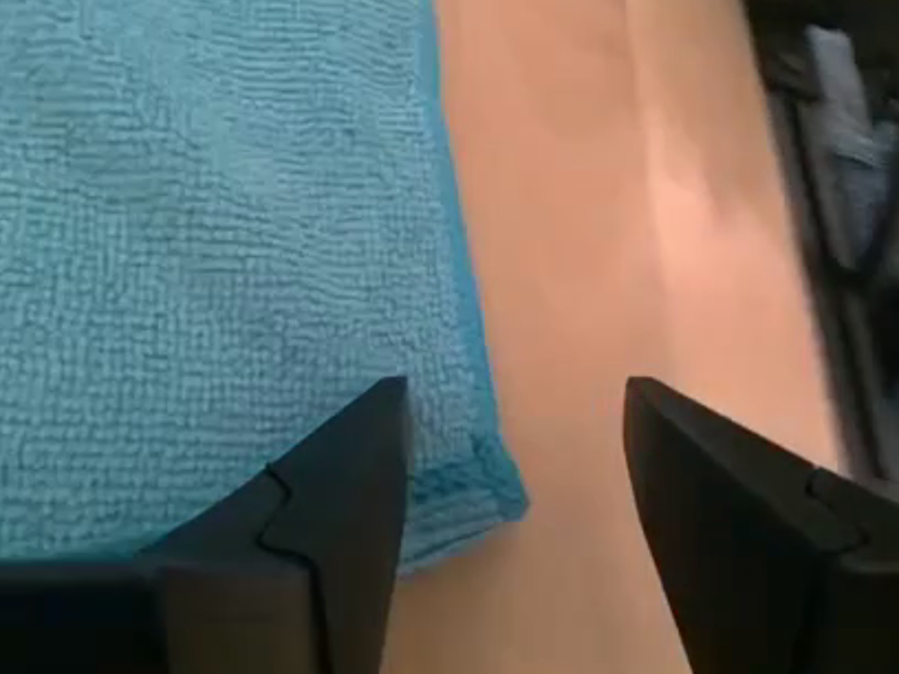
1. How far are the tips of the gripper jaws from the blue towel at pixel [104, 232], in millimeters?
67 millimeters.
